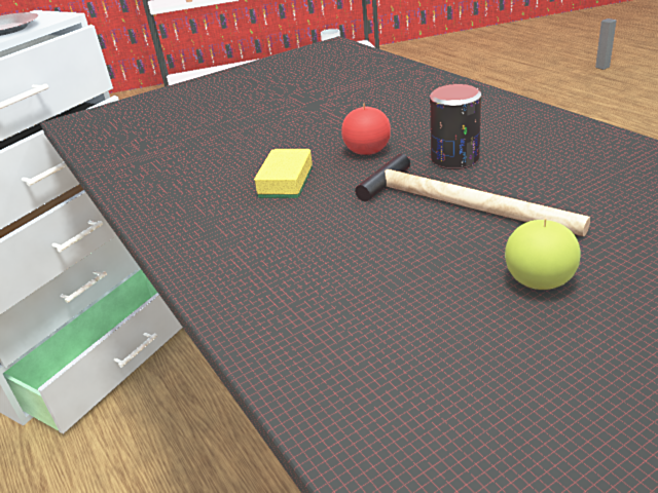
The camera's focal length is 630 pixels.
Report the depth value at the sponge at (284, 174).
94.0 cm
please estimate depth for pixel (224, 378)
66.1 cm
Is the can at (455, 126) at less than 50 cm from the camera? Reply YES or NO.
NO
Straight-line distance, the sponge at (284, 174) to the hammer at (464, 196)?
26.5 cm
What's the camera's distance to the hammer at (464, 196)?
85.7 cm
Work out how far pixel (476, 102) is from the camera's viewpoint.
91.2 cm
